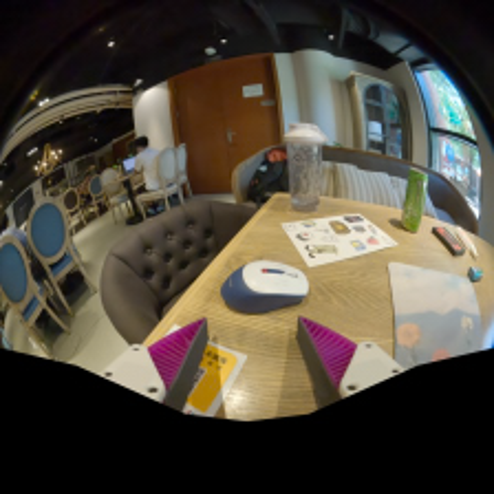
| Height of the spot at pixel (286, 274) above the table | 31 mm |
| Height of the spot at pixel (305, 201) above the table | 28 mm |
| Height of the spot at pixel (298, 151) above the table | 151 mm |
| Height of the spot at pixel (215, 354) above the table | 0 mm |
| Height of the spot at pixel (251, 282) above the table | 32 mm |
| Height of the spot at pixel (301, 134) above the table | 191 mm |
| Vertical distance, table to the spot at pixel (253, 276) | 34 mm |
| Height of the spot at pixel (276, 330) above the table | 0 mm |
